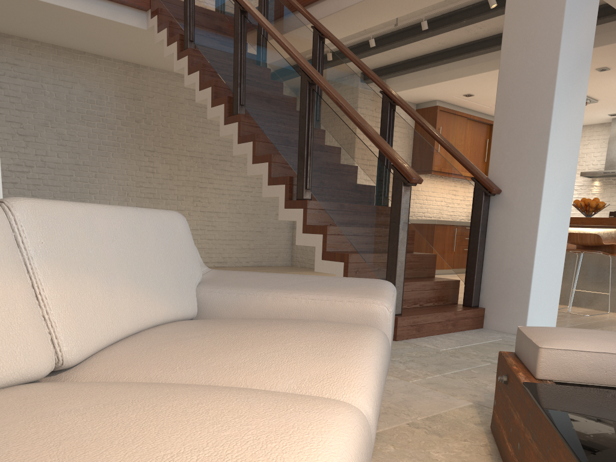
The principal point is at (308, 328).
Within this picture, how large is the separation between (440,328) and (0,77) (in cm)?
621

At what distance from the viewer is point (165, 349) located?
1257 millimetres

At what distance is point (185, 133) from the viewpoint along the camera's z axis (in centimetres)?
797

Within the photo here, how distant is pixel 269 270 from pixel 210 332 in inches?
283

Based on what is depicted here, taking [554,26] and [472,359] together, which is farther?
[554,26]

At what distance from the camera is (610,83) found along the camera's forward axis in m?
7.15

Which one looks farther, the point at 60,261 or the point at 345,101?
the point at 345,101

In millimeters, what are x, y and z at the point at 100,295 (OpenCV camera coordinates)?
(-519, -84, 1310)

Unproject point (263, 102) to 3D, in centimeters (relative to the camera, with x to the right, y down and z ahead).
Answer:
(-38, -192, 446)

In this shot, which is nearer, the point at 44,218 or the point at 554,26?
the point at 44,218

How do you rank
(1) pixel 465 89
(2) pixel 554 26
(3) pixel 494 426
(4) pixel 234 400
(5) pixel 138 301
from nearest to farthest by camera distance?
(4) pixel 234 400 < (5) pixel 138 301 < (3) pixel 494 426 < (2) pixel 554 26 < (1) pixel 465 89

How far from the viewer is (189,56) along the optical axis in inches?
209

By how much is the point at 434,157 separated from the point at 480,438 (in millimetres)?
2976

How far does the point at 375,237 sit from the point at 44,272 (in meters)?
2.70

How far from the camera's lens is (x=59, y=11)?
5.60 m

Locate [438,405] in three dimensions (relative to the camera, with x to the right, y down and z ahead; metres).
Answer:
(0.55, 0.32, 2.21)

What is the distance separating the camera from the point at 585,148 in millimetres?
9900

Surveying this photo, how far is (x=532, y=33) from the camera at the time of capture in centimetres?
358

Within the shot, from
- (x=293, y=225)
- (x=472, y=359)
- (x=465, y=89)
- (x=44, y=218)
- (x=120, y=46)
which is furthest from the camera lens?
(x=293, y=225)

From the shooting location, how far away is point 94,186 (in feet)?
23.9

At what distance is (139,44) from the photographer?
21.5 ft

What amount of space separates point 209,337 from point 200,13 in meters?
4.98

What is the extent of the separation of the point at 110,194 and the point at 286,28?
3.44 metres
